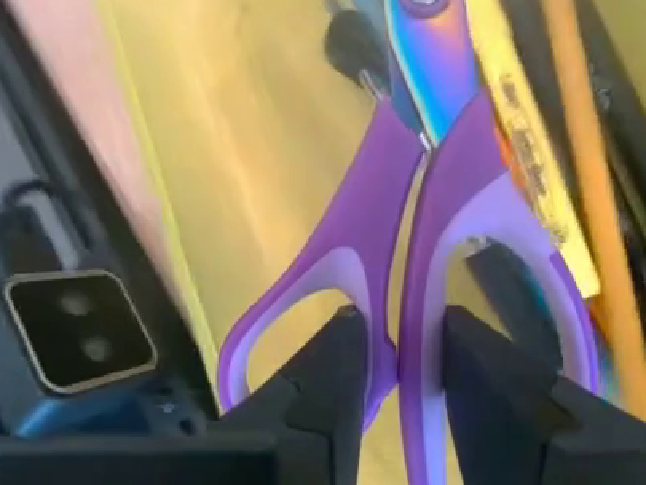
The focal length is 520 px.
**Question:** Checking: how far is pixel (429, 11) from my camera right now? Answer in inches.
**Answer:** 4.0 in

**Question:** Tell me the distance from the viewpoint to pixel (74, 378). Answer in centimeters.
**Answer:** 15.4 cm

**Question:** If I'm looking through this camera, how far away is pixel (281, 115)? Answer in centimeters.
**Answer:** 17.3 cm

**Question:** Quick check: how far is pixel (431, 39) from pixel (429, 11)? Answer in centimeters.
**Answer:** 0.6 cm

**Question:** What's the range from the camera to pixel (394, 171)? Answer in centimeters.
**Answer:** 10.0 cm

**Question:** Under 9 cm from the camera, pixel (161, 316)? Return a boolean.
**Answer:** False

